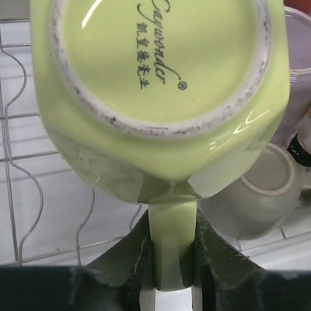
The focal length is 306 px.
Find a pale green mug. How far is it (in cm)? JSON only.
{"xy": [163, 83], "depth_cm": 8.8}
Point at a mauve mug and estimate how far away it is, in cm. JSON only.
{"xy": [305, 66], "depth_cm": 19.5}
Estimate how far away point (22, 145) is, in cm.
28.9
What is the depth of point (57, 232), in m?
0.26
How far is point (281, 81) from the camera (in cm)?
9.7
